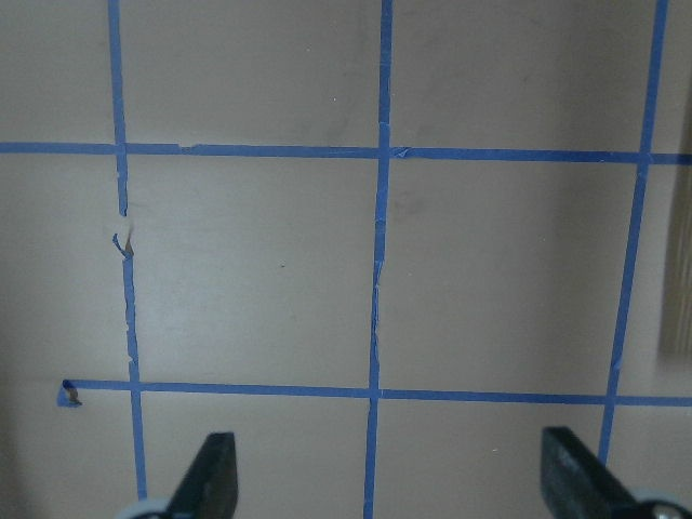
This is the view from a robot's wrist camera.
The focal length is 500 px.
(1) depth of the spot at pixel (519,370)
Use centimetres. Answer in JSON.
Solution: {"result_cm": 50.3}
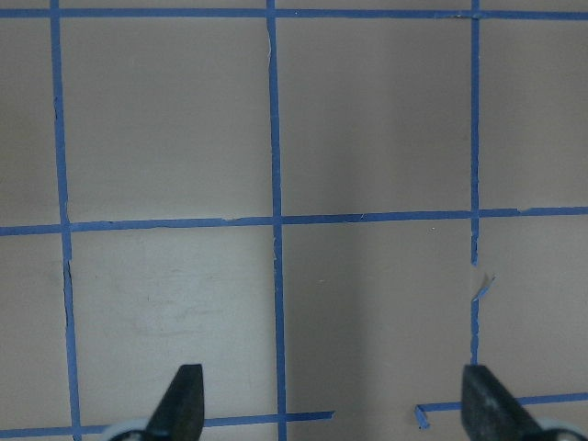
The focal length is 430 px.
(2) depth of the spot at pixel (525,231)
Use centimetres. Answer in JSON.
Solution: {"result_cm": 52.4}
